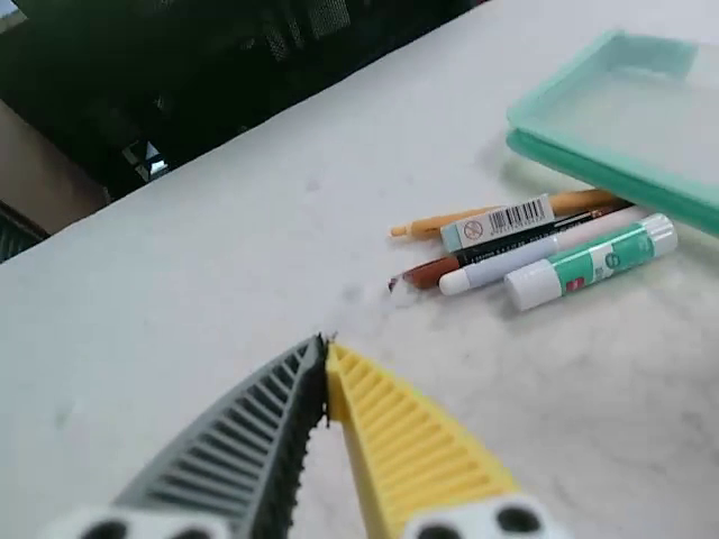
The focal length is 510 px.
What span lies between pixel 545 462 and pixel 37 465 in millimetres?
279

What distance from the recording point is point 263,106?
23.20 inches

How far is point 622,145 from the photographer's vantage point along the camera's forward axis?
0.31 m

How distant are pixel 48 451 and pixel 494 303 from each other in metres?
0.27

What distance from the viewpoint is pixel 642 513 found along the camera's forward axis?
189mm

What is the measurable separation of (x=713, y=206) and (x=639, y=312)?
5.7 centimetres

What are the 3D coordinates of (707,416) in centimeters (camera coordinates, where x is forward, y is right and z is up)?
(20.2, 13.9, -5.8)

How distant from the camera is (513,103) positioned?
1.218ft

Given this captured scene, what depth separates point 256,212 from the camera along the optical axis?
15.20 inches

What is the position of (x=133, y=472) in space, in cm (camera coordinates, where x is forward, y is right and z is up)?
(27.2, -12.0, -10.7)

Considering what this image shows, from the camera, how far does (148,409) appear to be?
11.66 inches

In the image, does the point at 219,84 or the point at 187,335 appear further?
the point at 219,84

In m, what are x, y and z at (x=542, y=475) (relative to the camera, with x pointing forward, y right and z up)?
(0.208, 0.075, -0.083)

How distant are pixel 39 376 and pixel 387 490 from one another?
340 millimetres

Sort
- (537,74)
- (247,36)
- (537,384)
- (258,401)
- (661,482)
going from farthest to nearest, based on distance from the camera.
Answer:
(247,36)
(537,74)
(537,384)
(661,482)
(258,401)

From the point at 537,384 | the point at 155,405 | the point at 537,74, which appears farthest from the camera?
the point at 537,74

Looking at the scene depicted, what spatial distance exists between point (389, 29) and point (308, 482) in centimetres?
52.2

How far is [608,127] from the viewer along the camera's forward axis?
32.5 cm

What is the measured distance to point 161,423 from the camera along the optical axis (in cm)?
28.6

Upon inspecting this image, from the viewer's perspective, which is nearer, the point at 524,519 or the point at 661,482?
the point at 524,519

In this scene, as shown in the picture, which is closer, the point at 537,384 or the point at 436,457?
the point at 436,457

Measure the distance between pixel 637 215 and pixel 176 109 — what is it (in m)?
0.48

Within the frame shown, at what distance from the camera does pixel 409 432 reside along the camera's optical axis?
99 mm
